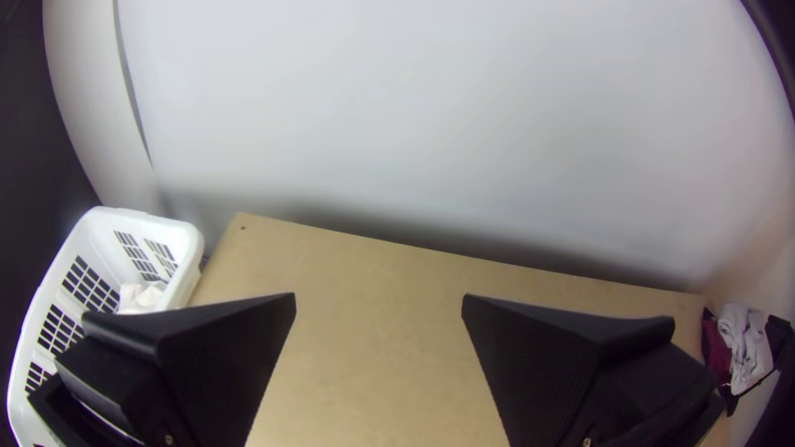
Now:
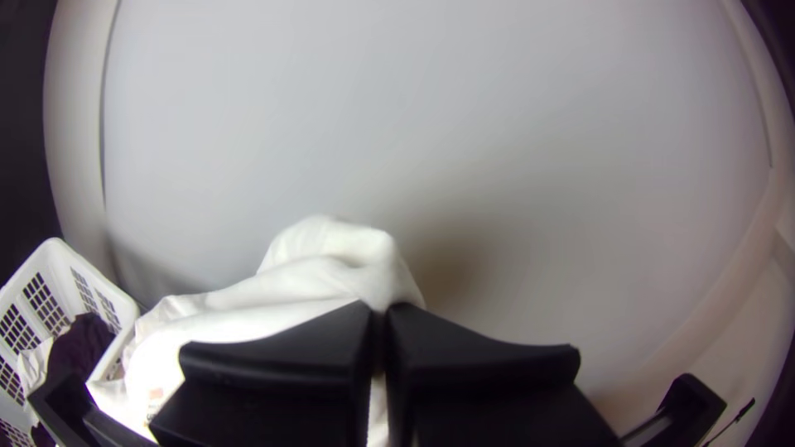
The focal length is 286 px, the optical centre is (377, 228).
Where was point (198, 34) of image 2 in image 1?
out of view
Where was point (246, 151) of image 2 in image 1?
out of view
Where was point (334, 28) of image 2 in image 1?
out of view
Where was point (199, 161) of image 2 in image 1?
[252, 19]
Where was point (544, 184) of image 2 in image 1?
out of view
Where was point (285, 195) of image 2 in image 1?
[384, 10]
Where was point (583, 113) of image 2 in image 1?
out of view
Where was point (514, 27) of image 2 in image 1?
out of view
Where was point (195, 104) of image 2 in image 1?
out of view
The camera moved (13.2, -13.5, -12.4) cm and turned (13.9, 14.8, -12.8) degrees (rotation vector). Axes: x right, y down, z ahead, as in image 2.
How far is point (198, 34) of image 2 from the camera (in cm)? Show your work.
Same point in image 1: out of view, so can't triangulate
Depth ~ 32.0 cm
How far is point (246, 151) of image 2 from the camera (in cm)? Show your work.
Same point in image 1: out of view, so can't triangulate
Depth ~ 41.6 cm
